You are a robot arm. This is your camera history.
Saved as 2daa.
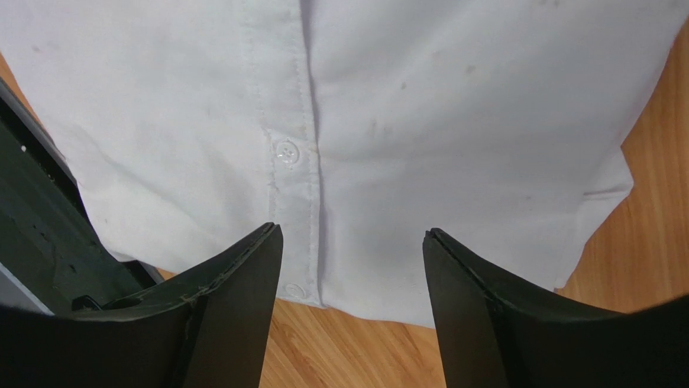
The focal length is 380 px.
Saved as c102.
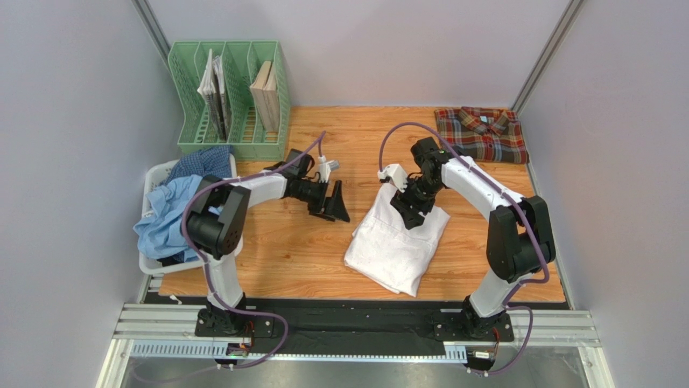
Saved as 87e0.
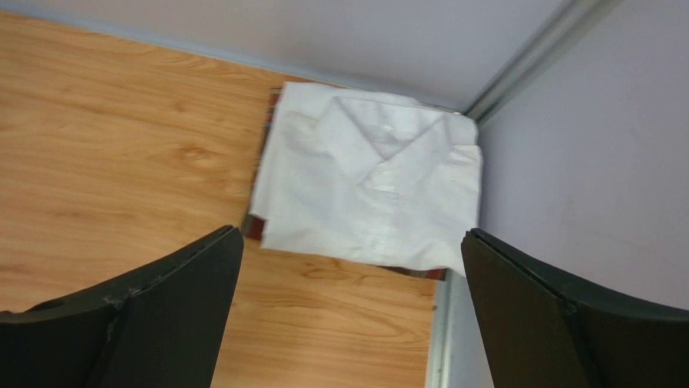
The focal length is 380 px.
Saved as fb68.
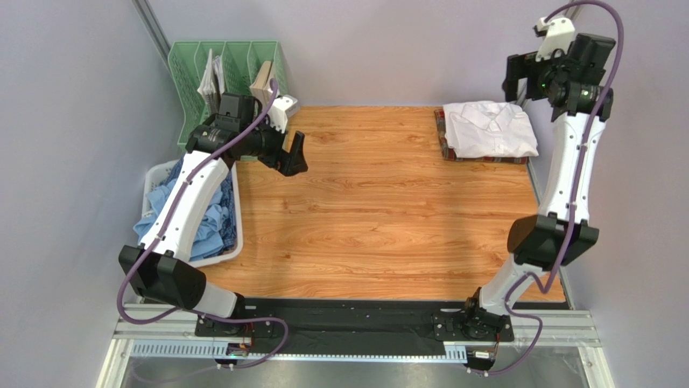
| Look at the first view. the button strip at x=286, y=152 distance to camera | 17.4 cm. |
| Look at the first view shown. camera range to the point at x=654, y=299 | 20.9 cm. |
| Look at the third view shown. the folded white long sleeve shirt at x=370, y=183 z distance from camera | 50.2 cm. |
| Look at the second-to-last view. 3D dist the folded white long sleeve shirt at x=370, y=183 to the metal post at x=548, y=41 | 26.3 cm. |
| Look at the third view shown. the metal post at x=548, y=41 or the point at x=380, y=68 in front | The metal post at x=548, y=41. |
